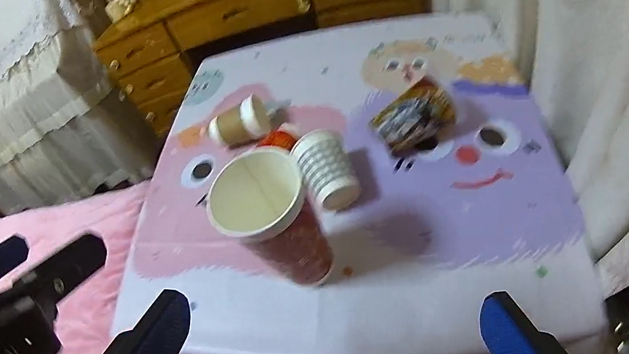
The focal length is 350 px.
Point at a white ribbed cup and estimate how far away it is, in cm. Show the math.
Pixel: (327, 170)
Edge pixels: (309, 132), (346, 208)
Apparent span = √((346 − 309)² + (208 − 132)²) = 85 px
True span ≈ 12.1 cm
Depth = focal length × true span / apparent span = 350 × 12.1 / 85 = 49.8 cm
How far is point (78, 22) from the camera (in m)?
1.313
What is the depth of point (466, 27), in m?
0.754
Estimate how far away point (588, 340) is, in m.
0.324
